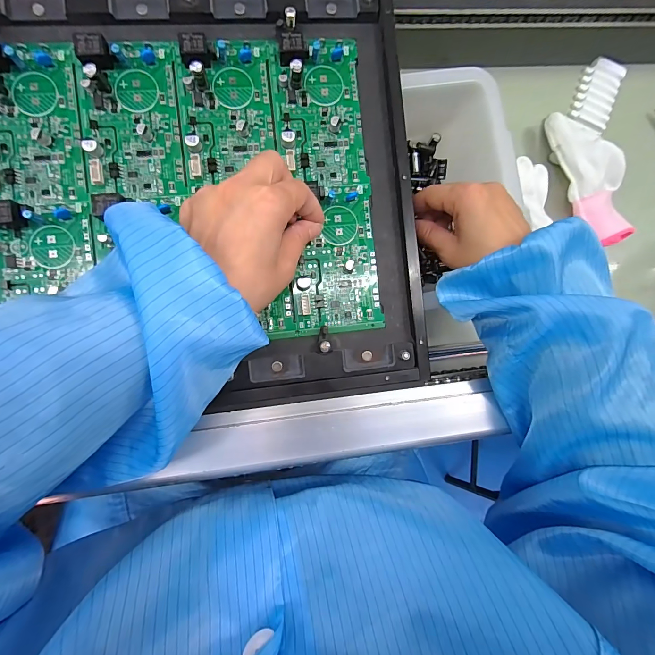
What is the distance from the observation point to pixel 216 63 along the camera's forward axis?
0.882 ft

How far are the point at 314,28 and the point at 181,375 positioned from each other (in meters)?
0.284

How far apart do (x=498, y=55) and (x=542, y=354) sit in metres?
0.337

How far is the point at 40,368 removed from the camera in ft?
0.527

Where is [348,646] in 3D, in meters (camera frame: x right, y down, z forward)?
(0.011, 0.175, 0.192)

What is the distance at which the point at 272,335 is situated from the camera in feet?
0.898

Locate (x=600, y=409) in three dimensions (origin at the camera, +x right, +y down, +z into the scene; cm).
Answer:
(17.7, 5.3, 22.6)

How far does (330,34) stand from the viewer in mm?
279

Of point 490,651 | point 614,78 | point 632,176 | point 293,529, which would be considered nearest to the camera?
point 490,651

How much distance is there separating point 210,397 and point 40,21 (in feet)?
0.990

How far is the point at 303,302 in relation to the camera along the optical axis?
27.2 centimetres

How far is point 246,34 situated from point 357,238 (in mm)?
178

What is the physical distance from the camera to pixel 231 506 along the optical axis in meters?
0.251

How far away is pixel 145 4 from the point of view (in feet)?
0.851

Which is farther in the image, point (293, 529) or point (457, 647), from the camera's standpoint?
point (293, 529)

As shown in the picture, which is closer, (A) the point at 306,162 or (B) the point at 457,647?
(B) the point at 457,647

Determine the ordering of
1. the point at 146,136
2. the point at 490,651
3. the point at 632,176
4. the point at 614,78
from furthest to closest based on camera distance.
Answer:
the point at 632,176, the point at 614,78, the point at 146,136, the point at 490,651

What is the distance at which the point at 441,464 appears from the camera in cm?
103.3

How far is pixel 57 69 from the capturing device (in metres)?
0.256

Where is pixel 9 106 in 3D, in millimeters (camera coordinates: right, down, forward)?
(-230, -160, 253)

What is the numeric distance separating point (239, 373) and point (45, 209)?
18.6 cm

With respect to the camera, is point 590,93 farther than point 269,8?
Yes

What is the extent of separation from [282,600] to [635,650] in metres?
0.187
